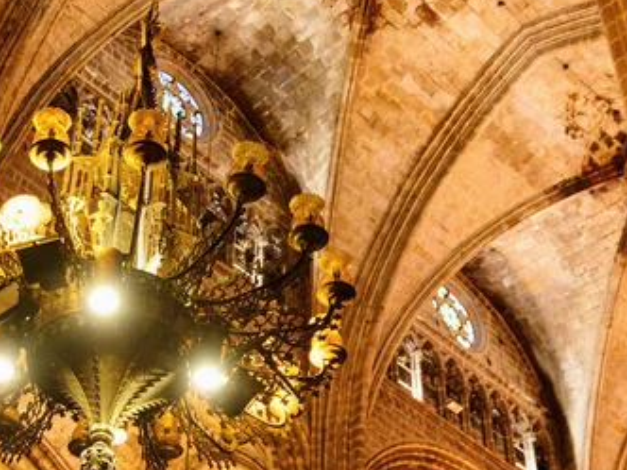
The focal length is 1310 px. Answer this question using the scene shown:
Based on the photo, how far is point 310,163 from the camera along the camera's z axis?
642 inches

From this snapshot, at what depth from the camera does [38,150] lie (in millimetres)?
7859

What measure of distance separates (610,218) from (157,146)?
457 inches

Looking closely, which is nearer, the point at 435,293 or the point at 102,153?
the point at 102,153

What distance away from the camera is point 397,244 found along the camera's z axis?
15.7 m

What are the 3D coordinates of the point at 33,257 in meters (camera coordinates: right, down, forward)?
(-1.60, 0.13, 7.41)

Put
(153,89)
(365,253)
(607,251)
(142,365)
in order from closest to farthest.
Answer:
(142,365) → (153,89) → (365,253) → (607,251)

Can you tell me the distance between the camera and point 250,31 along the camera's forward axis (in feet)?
53.8

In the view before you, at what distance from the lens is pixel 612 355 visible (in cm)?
1879

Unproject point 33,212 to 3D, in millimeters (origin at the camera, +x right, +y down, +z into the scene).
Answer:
(-1786, -144, 8284)

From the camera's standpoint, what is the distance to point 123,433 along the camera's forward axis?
26.4 feet

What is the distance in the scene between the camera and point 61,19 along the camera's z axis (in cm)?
1316

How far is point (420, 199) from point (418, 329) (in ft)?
8.18

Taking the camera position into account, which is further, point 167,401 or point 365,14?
point 365,14

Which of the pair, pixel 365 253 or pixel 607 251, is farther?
pixel 607 251

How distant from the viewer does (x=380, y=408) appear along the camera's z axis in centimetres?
1602

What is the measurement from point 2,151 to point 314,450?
4.55 meters

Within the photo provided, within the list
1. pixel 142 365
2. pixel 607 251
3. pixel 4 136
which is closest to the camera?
pixel 142 365

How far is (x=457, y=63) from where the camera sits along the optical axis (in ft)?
52.8

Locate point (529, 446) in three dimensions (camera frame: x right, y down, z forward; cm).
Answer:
(303, 297, 1863)

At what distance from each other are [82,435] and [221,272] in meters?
6.45

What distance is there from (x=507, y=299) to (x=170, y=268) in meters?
12.0

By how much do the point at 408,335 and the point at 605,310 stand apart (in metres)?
3.06
